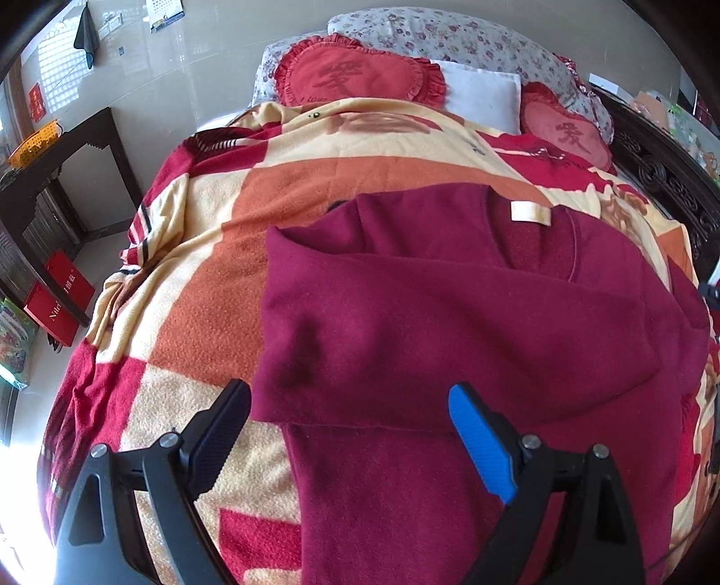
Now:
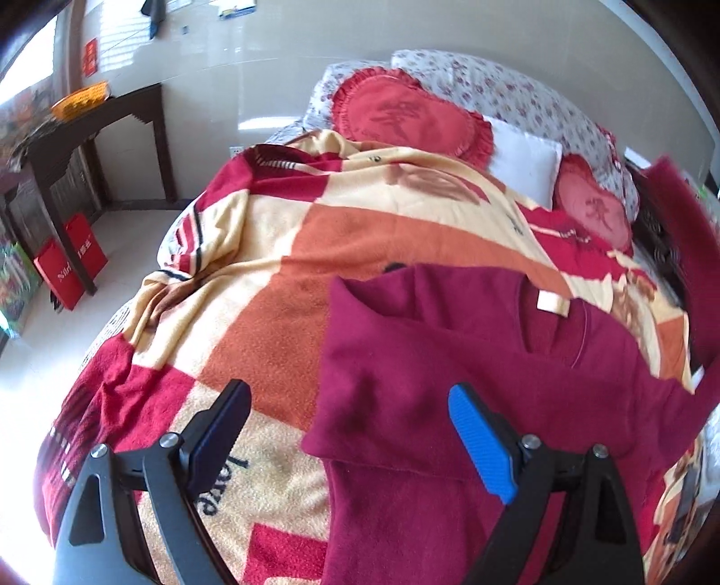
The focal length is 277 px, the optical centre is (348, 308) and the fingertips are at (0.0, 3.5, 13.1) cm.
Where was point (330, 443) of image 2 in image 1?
[273, 402]
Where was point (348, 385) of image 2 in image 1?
[287, 333]
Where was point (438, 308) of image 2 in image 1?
[391, 237]
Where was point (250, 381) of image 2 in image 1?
[196, 352]
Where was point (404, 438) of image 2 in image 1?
[363, 387]
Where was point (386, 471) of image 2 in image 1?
[351, 431]
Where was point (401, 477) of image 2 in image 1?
[372, 436]
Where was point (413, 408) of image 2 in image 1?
[368, 349]
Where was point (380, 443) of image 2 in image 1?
[333, 395]
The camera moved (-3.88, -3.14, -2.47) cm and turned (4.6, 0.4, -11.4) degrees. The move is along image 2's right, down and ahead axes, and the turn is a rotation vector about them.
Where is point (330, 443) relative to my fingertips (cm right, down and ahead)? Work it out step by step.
Same point in image 1: (273, 402)
Lens distortion: small
Corrected for the turn = (273, 402) rotated by (-4.6, -0.4, 11.4) degrees = (249, 410)
Disparity in x = 249 - 330 = -81 px
Pixels from centre = 249 - 348 = -99 px
Depth = (focal length * move right - pixels from centre * move ahead) / disparity = (277 * (-3.88) - (-99) * (-2.47)) / (-81) = (-1074.76 - 244.53) / (-81) = -1319.29 / (-81) = 16.3 cm
Right of the camera ≈ -1.1 cm
Down from the camera ≈ 8.7 cm
From the fingertips = (right, down, depth) - fingertips = (-1.1, 8.7, 16.3) - (0.0, 3.5, 13.1) = (-1.1, 5.2, 3.2) cm
Between the fingers? no
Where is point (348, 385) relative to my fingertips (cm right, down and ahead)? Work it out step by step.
Same point in image 1: (287, 333)
Lens distortion: small
Corrected for the turn = (287, 333) rotated by (-4.6, -0.4, 11.4) degrees = (278, 343)
Disparity in x = 278 - 348 = -70 px
Pixels from centre = 278 - 348 = -70 px
Depth = (focal length * move right - pixels from centre * move ahead) / disparity = (277 * (-3.88) - (-70) * (-2.47)) / (-70) = (-1074.76 - 172.9) / (-70) = -1247.66 / (-70) = 17.8 cm
Right of the camera ≈ 0.0 cm
Down from the camera ≈ 5.1 cm
From the fingertips = (right, down, depth) - fingertips = (0.0, 5.1, 17.8) - (0.0, 3.5, 13.1) = (0.0, 1.6, 4.7) cm
Between the fingers? no
